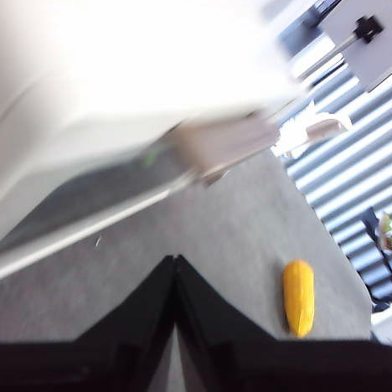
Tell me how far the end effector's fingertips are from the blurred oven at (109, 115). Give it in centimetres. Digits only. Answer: 5.7
